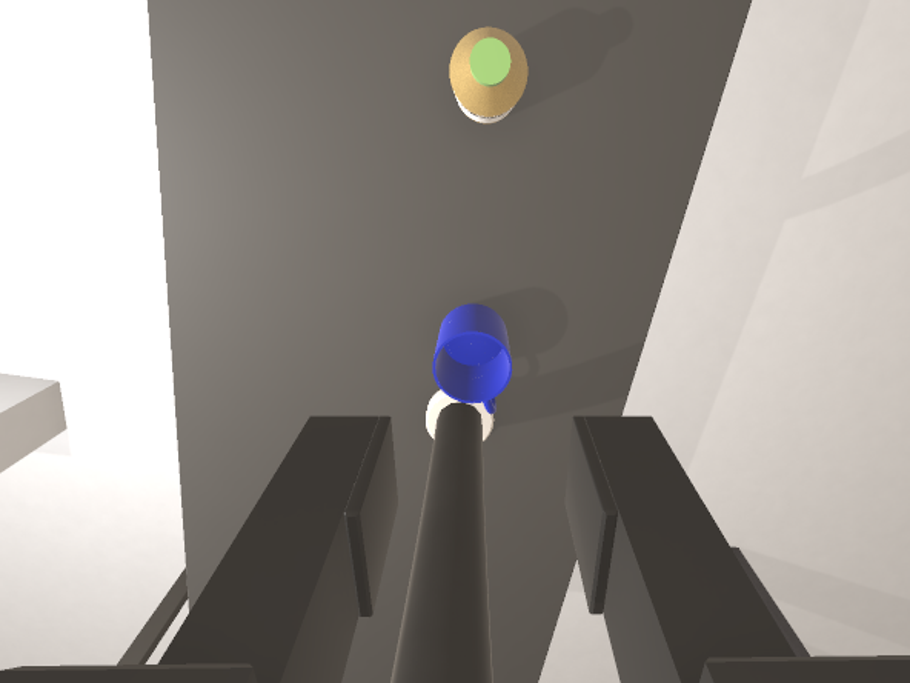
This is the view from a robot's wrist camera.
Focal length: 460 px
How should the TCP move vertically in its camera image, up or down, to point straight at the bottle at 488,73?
Up.

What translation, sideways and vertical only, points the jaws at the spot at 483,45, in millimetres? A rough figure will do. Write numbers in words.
One millimetre to the right / one hundred twenty-three millimetres up.

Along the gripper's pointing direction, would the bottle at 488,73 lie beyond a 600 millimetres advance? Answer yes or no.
No.

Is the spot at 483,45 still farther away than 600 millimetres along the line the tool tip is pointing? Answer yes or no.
No.

